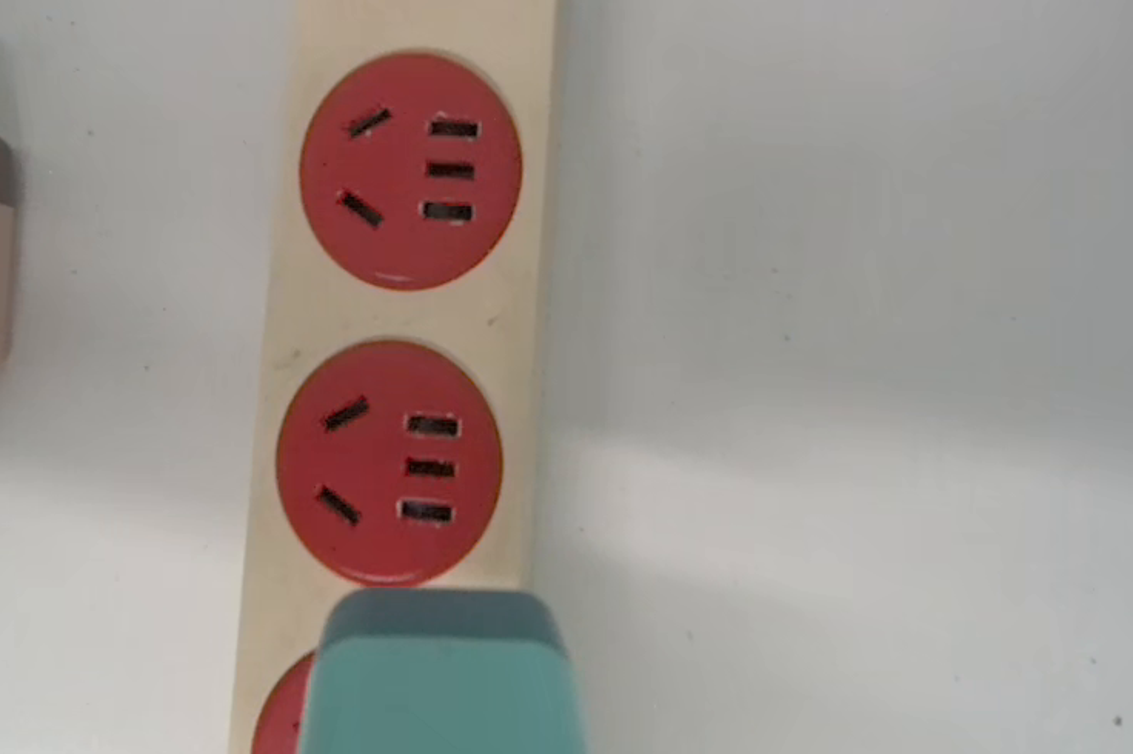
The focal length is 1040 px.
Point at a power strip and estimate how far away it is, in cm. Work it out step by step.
Position in the image: (413, 199)
Edges: (263, 351), (536, 374)
Size in the image = sqrt((536 - 263)^2 + (374 - 351)^2) = 274 px
Physical size ≈ 4.6 cm
Depth = focal length * physical size / size in the image = 1040 * 4.6 / 274 = 17.5 cm
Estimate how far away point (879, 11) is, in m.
0.192
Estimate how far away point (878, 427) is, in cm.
18.6
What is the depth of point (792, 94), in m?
0.193
